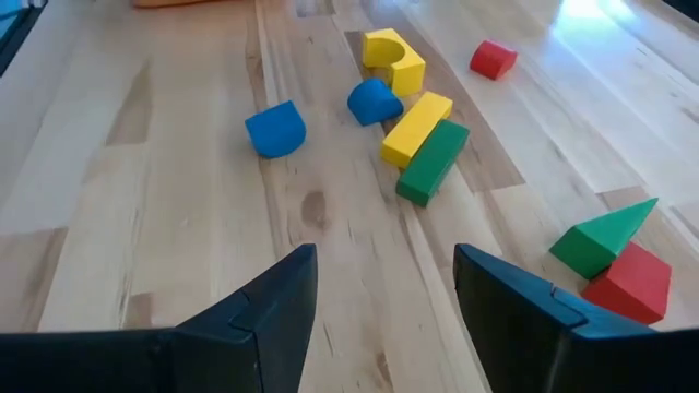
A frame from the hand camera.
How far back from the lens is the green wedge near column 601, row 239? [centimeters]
Maybe 19.3 cm.

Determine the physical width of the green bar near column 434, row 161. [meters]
About 0.025 m, judging by the image.

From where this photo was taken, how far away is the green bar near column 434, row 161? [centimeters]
Roughly 24.8 cm from the viewpoint.

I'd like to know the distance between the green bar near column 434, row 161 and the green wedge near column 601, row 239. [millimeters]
Roughly 109 mm.

